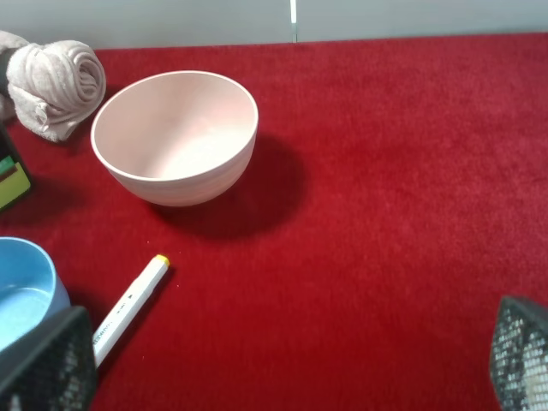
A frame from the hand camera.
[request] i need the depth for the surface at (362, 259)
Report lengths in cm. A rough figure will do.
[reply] 46
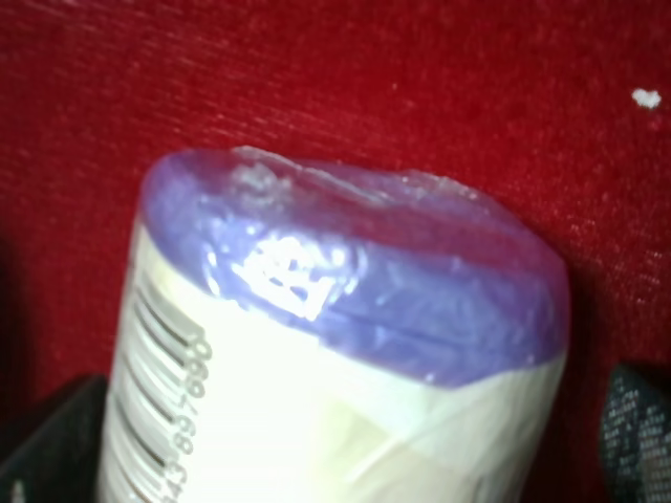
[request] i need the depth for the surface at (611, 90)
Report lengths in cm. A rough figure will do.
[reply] 11
